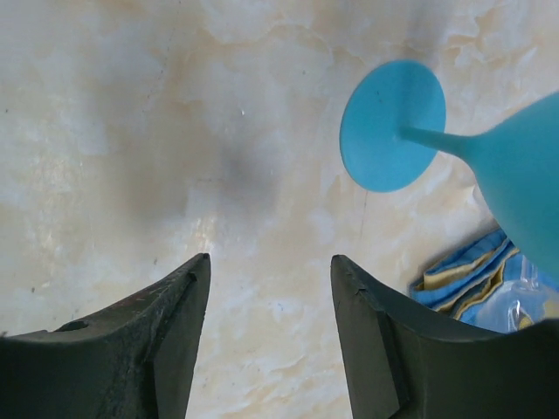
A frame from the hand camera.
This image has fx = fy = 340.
Input: In this image, which is closer: the spot at (394,164) or the spot at (482,315)? Format: JSON
Output: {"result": "spot at (394,164)"}
Input: In this picture, how far from the camera is the spot at (19,186)? Give it in cm. Format: JSON
Output: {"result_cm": 13.5}
Input: farther from camera: the spot at (36,29) or the spot at (311,339)? Format: JSON
Output: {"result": "spot at (311,339)"}
Input: If you measured from the camera, would the spot at (111,397) or the spot at (348,331) be closer? Format: JSON
Output: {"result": "spot at (111,397)"}
